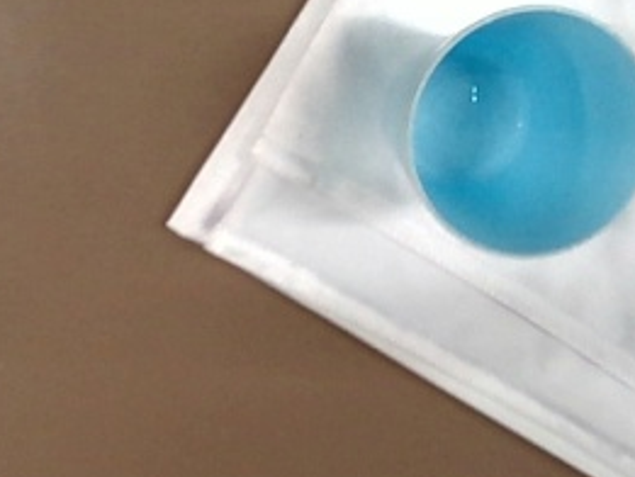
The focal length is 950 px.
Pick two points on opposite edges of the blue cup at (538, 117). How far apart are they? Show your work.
Physical span ≈ 7.8 cm
Edges: (476, 242), (587, 20)
Apparent span = √((587 − 476)² + (242 − 20)²) = 248 px
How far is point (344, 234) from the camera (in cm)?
36.9
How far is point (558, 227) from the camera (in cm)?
31.1
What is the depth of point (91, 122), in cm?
36.0
